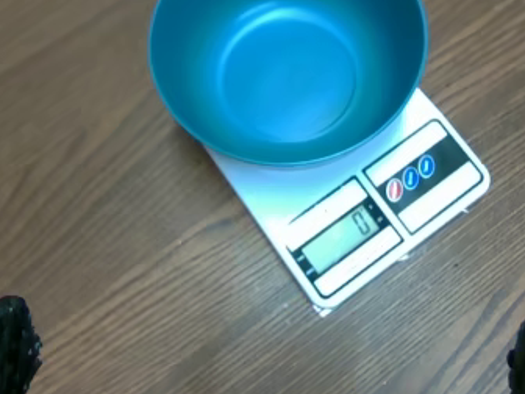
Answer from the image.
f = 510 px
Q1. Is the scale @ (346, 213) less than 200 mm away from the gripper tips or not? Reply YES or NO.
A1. NO

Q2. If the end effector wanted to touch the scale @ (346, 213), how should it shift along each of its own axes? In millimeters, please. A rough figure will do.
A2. right: 43, then down: 122, then forward: 223

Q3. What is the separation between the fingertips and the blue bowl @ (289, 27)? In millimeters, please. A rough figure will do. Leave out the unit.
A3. 312

